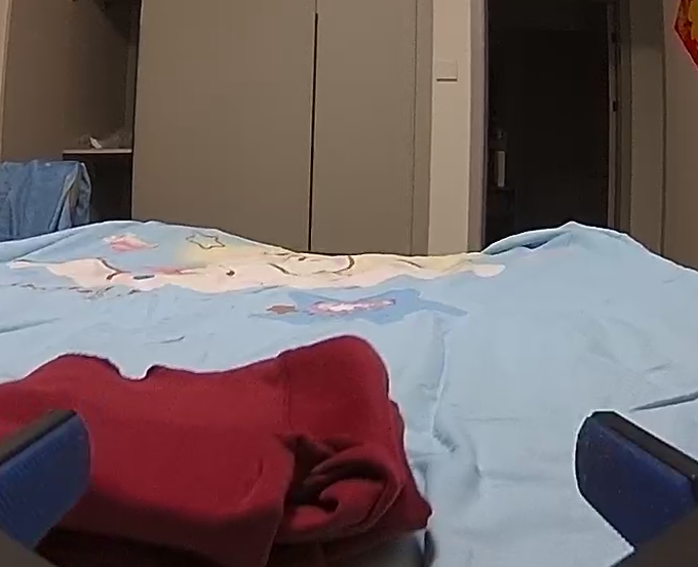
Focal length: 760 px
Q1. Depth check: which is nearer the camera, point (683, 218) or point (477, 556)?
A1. I'd say point (477, 556).

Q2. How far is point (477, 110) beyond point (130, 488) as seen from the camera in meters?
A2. 2.778 m.

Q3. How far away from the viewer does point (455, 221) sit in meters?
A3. I'd estimate 3.100 m.

